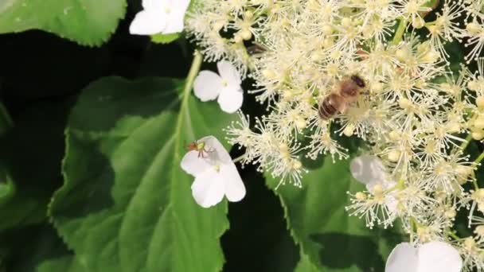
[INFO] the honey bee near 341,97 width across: 0.4 centimeters
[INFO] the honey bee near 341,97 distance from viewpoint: 24.9 centimeters
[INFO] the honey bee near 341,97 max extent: 1.3 centimeters
